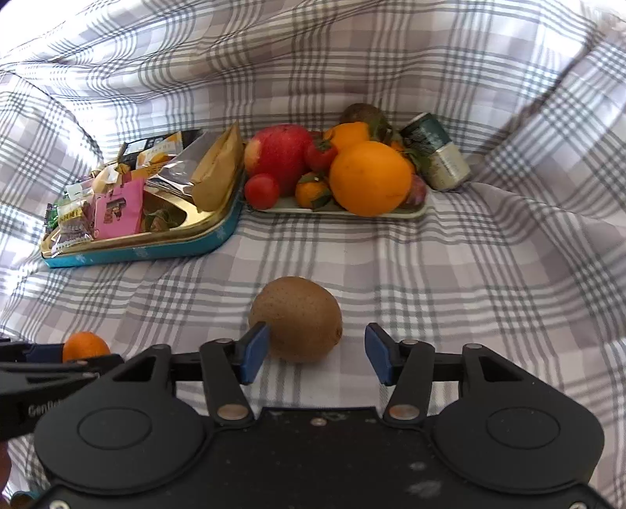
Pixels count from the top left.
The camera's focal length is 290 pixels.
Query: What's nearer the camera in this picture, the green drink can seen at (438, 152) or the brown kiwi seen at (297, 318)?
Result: The brown kiwi
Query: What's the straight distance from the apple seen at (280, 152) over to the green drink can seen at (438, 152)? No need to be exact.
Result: Approx. 18 cm
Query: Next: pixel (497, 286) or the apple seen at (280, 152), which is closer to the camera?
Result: Pixel (497, 286)
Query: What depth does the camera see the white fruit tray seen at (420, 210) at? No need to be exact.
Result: Approx. 28 cm
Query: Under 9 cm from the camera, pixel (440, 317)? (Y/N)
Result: N
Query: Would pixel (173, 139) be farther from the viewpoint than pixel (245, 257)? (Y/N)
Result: Y
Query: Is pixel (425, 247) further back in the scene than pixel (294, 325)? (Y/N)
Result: Y
